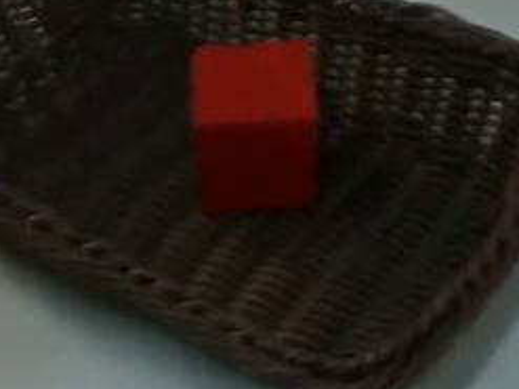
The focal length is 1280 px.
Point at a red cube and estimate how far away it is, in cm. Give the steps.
Position in the image: (255, 91)
Endpoints: (251, 44), (262, 208)
Size in the image = sqrt((262 - 251)^2 + (208 - 44)^2) = 164 px
Actual size: about 6.7 cm
Depth = focal length * actual size / size in the image = 1280 * 6.7 / 164 = 52.3 cm
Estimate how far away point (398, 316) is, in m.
0.495
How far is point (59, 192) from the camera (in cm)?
54.8
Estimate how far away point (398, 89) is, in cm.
55.3
